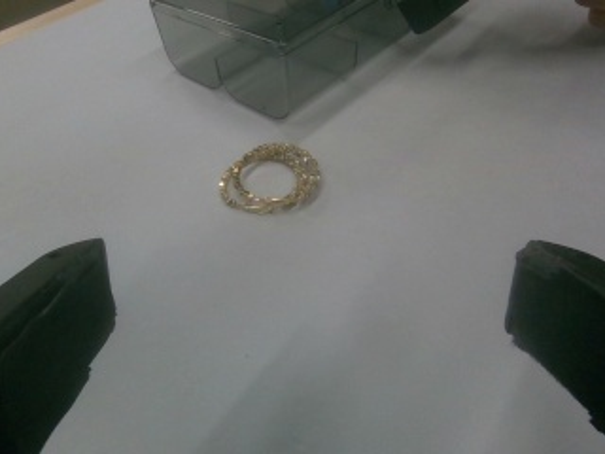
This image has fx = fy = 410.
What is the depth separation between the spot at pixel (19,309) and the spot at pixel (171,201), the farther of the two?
14.6 cm
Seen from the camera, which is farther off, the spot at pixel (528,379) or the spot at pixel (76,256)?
the spot at pixel (528,379)
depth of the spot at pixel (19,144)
24.4 cm
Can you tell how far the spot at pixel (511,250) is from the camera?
18.0 cm
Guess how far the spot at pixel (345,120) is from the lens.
24.2 cm
